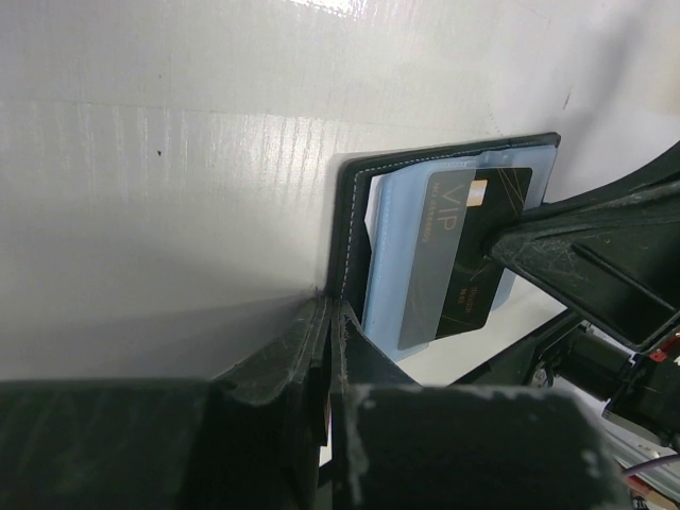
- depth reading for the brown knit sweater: No brown knit sweater visible.
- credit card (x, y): (468, 255)
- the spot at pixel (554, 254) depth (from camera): 181 mm.
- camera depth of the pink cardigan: No pink cardigan in this image.
